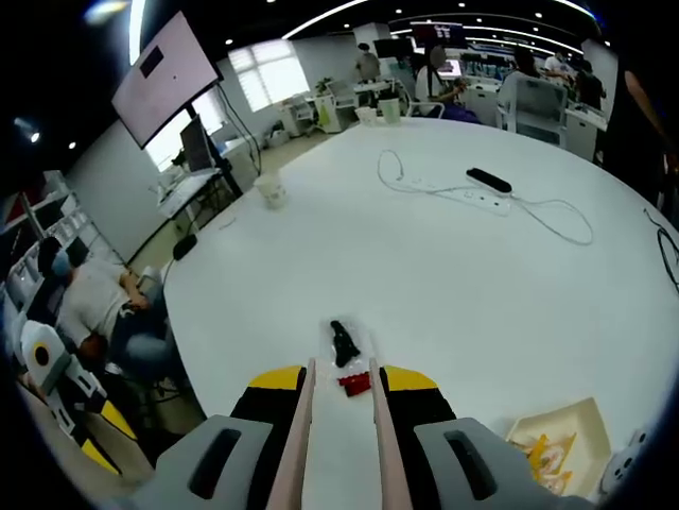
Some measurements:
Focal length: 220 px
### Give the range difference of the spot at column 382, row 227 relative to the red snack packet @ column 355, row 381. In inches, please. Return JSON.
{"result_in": 7.0}

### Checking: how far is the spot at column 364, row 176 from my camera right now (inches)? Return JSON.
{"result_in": 21.4}

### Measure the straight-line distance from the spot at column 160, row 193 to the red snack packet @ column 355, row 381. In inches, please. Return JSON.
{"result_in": 103.9}

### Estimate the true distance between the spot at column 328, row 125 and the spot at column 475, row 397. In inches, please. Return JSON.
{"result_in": 165.1}

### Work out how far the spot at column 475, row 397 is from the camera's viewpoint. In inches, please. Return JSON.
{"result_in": 7.1}

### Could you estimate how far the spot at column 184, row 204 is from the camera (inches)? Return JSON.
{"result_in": 24.4}

